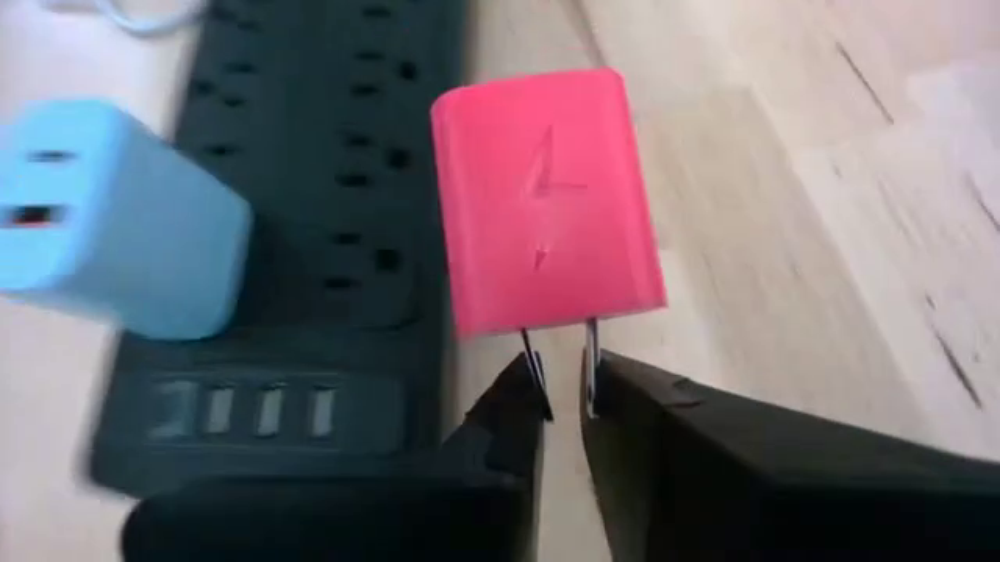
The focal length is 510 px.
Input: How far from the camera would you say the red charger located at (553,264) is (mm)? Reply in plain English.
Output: In this image, the depth of the red charger located at (553,264) is roughly 81 millimeters.
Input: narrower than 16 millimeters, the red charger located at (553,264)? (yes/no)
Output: No
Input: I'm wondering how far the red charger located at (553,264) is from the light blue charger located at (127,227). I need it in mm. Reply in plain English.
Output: Between the light blue charger located at (127,227) and the red charger located at (553,264), the distance is 87 millimeters.
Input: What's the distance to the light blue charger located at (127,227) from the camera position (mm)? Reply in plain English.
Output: The distance from the camera to the light blue charger located at (127,227) is 102 millimeters.
